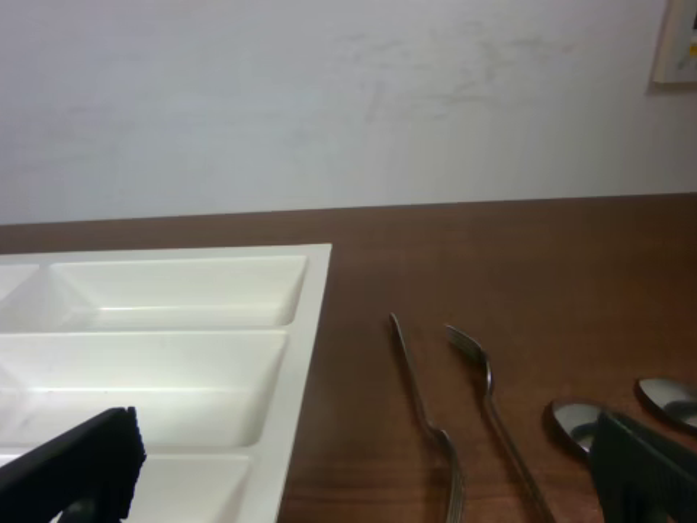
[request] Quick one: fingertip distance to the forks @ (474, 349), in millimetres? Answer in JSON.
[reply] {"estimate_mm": 284}
